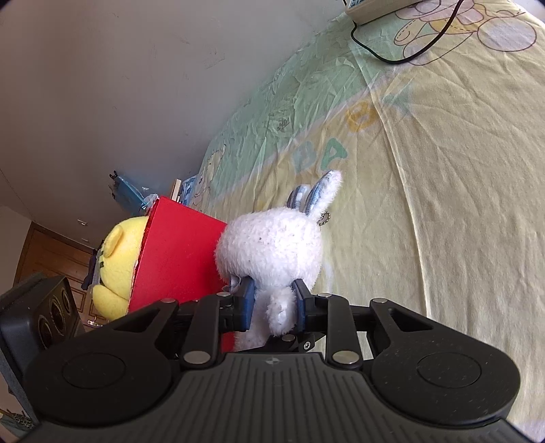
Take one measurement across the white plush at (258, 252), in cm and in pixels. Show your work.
Actual size ≈ 6.3 cm
Opposite edges: (218, 243), (320, 268)
Size in the image = √((320 − 218)² + (268 − 243)²) = 105 px
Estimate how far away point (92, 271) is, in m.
1.313
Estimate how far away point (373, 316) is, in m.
0.081
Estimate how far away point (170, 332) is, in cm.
7.4
